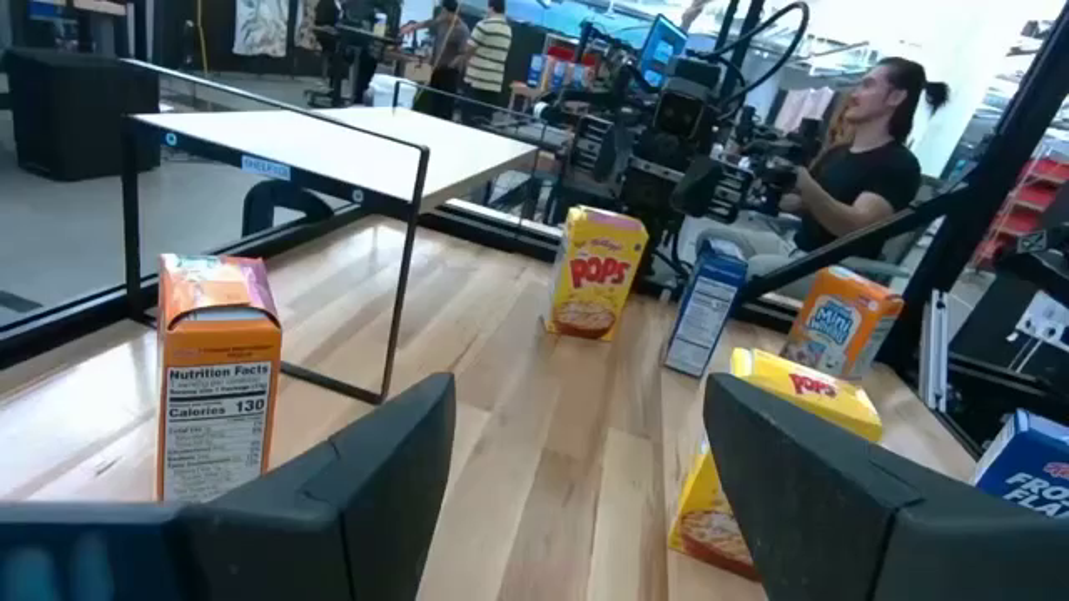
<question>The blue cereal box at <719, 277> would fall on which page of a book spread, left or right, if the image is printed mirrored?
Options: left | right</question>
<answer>left</answer>
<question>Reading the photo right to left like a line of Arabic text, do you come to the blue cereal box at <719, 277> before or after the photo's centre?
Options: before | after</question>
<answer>before</answer>
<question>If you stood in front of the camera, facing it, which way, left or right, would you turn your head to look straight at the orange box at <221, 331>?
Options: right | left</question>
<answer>right</answer>
